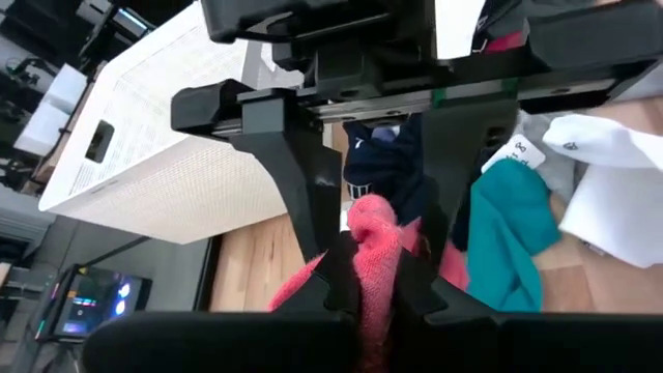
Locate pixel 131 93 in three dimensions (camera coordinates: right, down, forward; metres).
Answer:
(-0.359, -0.169, 0.586)

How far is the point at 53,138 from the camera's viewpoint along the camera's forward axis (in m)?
2.657

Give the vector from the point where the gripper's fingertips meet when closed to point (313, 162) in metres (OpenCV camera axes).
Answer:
(-0.020, -0.032, 0.047)

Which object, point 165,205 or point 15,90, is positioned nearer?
point 165,205

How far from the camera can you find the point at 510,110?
0.111m

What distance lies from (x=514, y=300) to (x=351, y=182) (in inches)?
7.69

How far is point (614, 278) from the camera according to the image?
25.6 centimetres

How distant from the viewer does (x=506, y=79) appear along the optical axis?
0.384 feet

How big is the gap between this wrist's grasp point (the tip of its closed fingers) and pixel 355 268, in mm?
32

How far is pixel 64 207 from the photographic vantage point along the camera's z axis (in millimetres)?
441

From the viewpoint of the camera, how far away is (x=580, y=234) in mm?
265

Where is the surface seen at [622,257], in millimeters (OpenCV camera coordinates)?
(219, 52, 252)

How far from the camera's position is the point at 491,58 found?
0.120 metres

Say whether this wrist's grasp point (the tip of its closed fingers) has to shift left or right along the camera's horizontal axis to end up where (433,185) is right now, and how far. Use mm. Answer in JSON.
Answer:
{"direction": "right", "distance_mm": 27}

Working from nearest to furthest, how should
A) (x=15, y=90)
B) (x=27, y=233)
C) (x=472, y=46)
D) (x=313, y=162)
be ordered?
1. (x=313, y=162)
2. (x=472, y=46)
3. (x=15, y=90)
4. (x=27, y=233)

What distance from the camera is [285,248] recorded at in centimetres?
51.0

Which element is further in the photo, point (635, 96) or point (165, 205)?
point (165, 205)

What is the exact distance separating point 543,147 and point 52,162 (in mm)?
3349

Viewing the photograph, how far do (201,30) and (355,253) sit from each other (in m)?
0.577

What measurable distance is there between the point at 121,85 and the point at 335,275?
655 mm

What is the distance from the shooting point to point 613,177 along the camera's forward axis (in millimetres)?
264

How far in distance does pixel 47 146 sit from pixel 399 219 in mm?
3311

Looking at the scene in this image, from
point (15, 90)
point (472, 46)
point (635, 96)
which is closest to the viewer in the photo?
point (635, 96)

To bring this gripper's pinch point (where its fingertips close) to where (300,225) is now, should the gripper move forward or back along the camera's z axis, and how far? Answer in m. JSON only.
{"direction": "forward", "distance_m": 0.038}

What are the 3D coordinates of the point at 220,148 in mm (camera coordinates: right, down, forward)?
(-123, -44, 360)

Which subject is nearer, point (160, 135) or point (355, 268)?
point (355, 268)

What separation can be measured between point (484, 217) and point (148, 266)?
2890 millimetres
